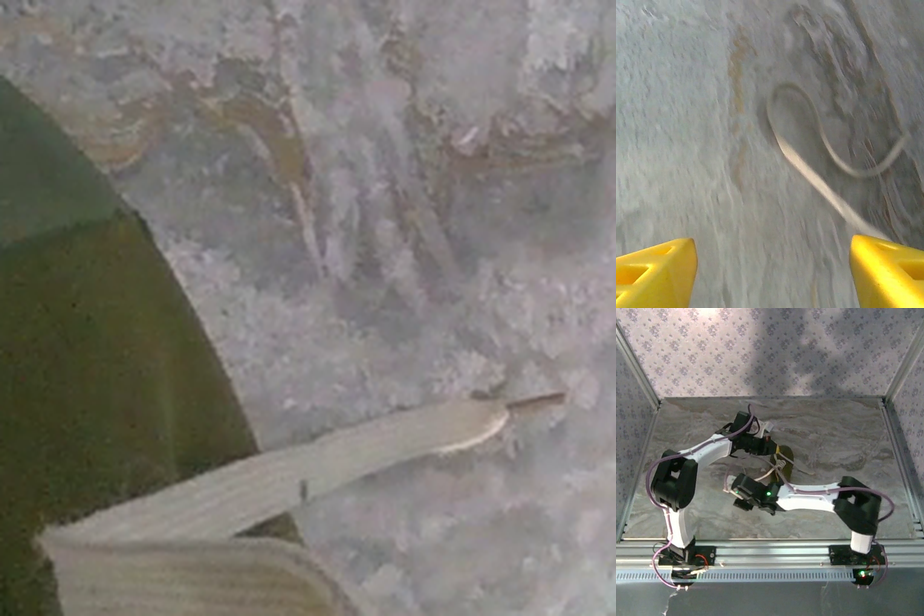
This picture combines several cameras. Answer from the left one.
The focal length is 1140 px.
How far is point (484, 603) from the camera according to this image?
10.69 inches

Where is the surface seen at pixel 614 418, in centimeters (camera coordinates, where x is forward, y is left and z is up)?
(31.9, -8.8, -3.2)

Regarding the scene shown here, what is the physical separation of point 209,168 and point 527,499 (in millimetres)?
120

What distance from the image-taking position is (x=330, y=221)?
25.8 centimetres

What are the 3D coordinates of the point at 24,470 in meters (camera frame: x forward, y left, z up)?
(0.157, 0.038, -0.022)

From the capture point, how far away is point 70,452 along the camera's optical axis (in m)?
0.161

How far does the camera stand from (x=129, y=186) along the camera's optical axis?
0.225 m

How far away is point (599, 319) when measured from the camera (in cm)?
32.0

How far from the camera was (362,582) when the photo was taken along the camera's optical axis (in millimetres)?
248

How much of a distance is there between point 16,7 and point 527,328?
15.1cm

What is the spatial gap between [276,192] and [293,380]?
0.134ft

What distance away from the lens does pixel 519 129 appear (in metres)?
0.309

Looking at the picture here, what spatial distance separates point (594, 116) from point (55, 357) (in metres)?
0.218

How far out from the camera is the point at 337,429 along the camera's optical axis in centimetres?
24.9

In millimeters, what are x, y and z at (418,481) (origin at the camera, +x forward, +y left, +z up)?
(264, -26, -41)

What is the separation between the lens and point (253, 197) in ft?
0.801

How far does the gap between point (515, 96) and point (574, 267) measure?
0.050 metres
